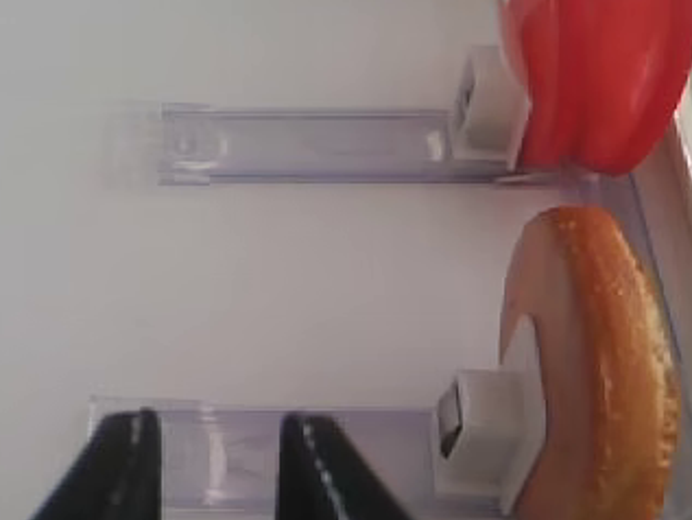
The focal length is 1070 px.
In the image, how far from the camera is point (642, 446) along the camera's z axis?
251mm

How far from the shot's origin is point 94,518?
0.091 m

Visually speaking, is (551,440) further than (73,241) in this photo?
No

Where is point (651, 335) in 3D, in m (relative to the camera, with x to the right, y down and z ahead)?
(0.068, 0.017, 0.255)

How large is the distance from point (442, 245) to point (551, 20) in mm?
86

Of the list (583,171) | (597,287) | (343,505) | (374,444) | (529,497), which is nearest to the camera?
(343,505)

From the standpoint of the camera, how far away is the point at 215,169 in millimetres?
396

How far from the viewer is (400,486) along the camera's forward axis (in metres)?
0.333

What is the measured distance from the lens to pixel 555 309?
277mm

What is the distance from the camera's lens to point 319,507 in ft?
0.312

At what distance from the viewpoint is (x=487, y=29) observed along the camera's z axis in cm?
44.3

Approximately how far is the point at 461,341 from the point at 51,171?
16.1 cm

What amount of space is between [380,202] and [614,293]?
146 mm

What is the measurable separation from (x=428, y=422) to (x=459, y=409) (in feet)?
0.136

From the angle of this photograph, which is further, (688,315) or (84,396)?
(688,315)

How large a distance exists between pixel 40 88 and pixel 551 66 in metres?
0.196

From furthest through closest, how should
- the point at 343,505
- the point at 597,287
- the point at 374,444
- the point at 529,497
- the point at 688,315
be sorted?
the point at 688,315 → the point at 374,444 → the point at 529,497 → the point at 597,287 → the point at 343,505

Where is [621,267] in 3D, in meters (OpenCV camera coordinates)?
(0.064, 0.002, 0.264)

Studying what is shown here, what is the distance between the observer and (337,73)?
426 mm

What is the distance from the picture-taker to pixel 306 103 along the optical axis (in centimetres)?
41.6

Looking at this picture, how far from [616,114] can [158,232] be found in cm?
15.8

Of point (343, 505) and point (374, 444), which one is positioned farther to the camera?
point (374, 444)

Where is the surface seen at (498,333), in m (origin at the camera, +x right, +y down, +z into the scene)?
(0.050, 0.024, 0.367)
